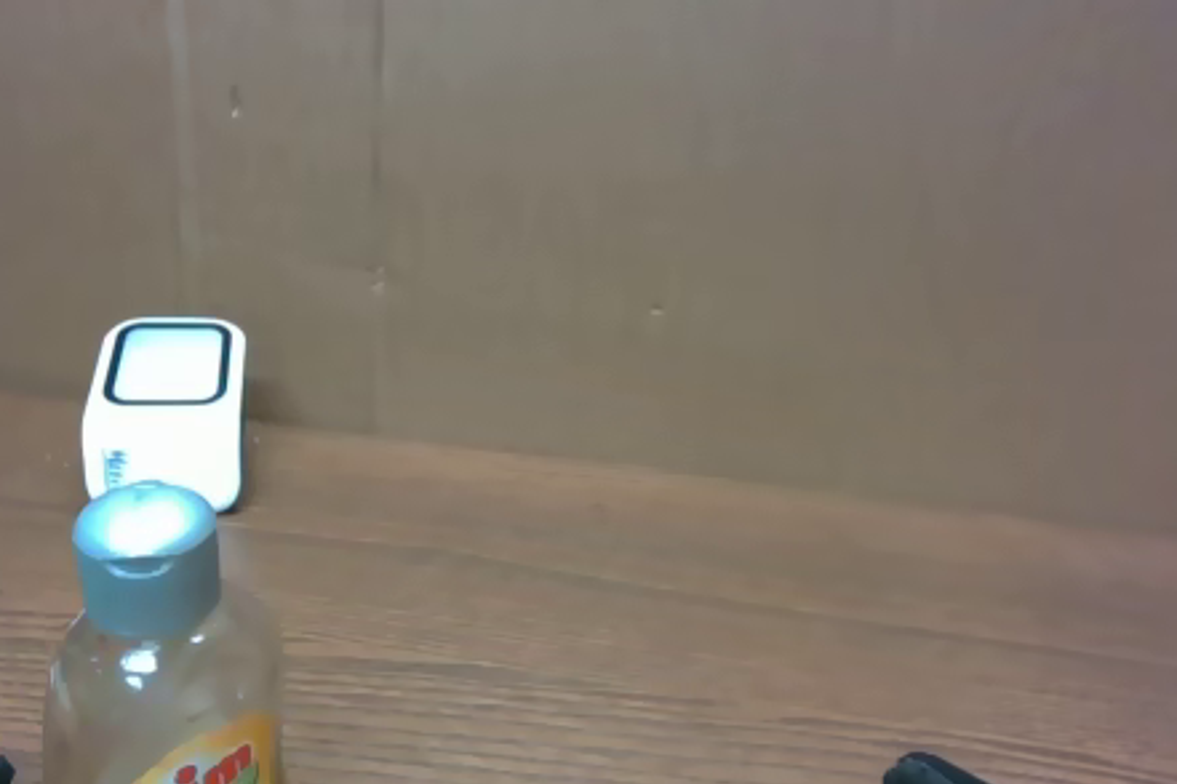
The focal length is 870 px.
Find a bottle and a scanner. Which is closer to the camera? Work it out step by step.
Bottle: pixel (166, 734), depth ≈ 20.1 cm
Scanner: pixel (169, 406), depth ≈ 51.2 cm
Comparison: 20.1 < 51.2
Answer: bottle
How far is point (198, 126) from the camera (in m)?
0.589
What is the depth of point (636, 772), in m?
0.355
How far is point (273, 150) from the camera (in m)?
0.586
